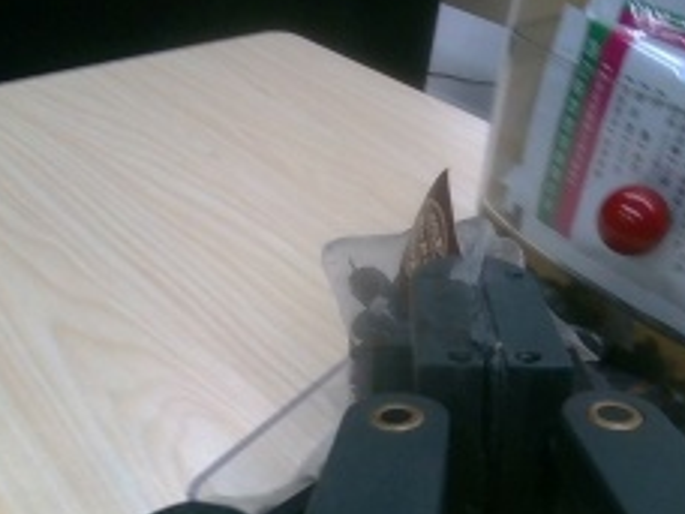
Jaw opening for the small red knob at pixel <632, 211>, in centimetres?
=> 1.6 cm.
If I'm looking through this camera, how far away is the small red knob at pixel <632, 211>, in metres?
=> 0.156 m.
